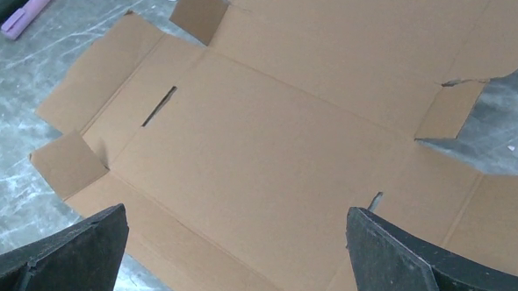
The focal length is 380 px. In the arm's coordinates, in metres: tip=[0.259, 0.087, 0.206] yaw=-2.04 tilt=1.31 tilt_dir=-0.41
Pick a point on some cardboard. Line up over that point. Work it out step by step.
Cardboard: pixel (242, 135)
Where the gripper would land: (295, 286)
Offset right in the picture ≈ -0.048 m
Offset up in the picture ≈ 0.152 m
Picture right, in the arm's axes = (cos(yaw), sin(yaw)) = (cos(-2.04), sin(-2.04)) = (-0.452, -0.892)
Picture up, in the arm's axes = (-sin(yaw), cos(yaw)) = (0.892, -0.452)
Move = offset right × picture right + offset up × picture up = -0.048 × (-0.452, -0.892) + 0.152 × (0.892, -0.452) = (0.157, -0.026) m
Target = tip + move = (0.259, 0.087) + (0.157, -0.026) = (0.416, 0.061) m
Distance to move = √(0.157² + (-0.026)²) = 0.159 m
Lined up to begin with (within 0.02 m)? 0.159 ≥ 0.02, so no
